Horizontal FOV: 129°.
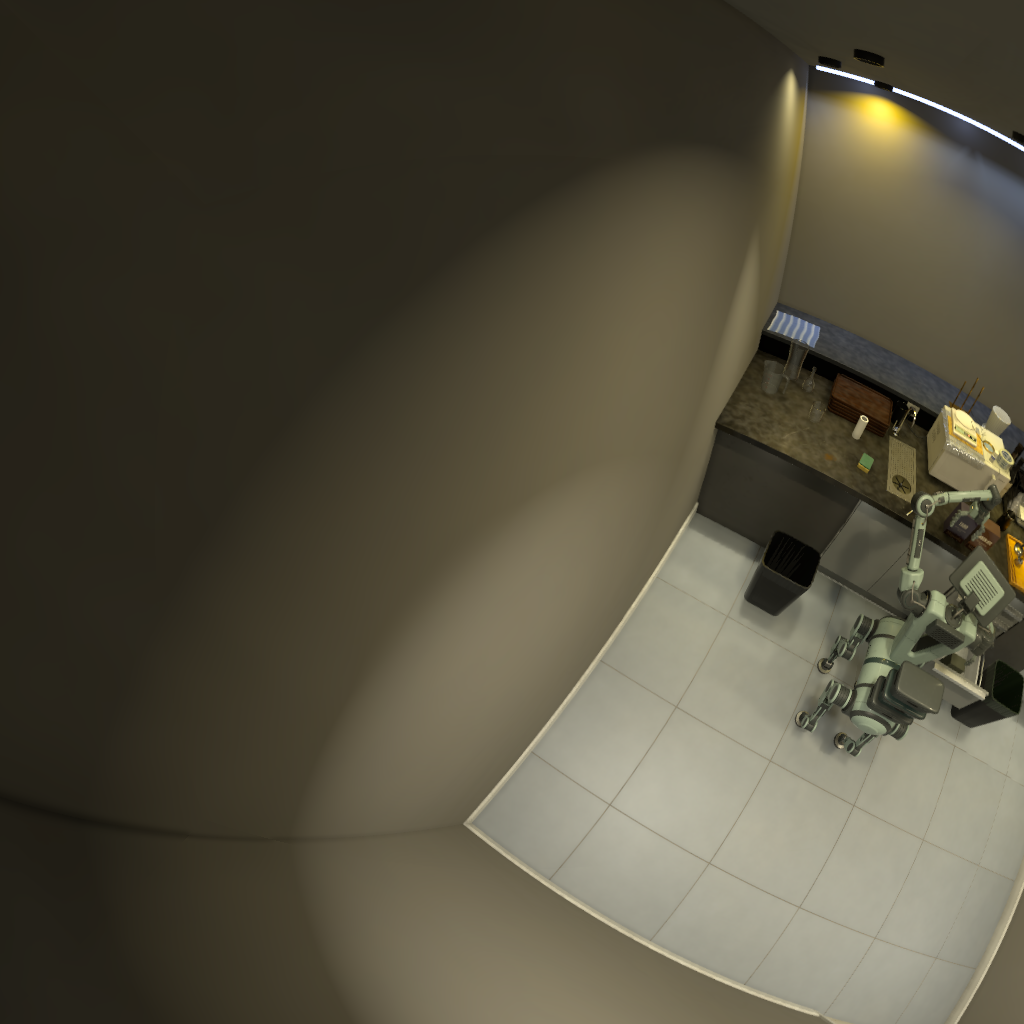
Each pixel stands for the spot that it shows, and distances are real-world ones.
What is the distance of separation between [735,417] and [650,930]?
8.335 ft

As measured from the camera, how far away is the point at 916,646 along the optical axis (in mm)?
1311

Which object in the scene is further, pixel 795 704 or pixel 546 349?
pixel 795 704

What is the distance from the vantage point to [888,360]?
199.0 centimetres

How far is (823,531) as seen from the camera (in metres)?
2.10

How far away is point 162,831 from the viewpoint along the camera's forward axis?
367mm

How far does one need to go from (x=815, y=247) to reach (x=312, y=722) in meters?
3.15

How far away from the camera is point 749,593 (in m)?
2.28

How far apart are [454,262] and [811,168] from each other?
268.6 centimetres

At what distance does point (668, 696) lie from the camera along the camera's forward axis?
2.12 m

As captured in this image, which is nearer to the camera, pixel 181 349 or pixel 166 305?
pixel 166 305

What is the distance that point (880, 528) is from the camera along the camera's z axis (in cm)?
177.0

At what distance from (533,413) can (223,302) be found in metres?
0.47

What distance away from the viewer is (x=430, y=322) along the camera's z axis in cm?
42.5

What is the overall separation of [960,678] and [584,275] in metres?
2.65

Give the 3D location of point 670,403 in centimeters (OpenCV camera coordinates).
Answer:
(45.8, -31.4, 123.8)

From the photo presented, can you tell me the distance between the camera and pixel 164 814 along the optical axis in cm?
36.5

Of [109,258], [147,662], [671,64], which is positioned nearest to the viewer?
[109,258]

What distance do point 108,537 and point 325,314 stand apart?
24.9 cm

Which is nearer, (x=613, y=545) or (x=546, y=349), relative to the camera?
(x=546, y=349)

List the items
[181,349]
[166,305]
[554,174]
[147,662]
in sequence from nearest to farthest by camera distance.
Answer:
1. [166,305]
2. [181,349]
3. [147,662]
4. [554,174]

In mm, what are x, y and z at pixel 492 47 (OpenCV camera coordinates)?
(-19, -453, 277)

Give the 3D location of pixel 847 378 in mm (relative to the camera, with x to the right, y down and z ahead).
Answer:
(1892, -753, 2004)
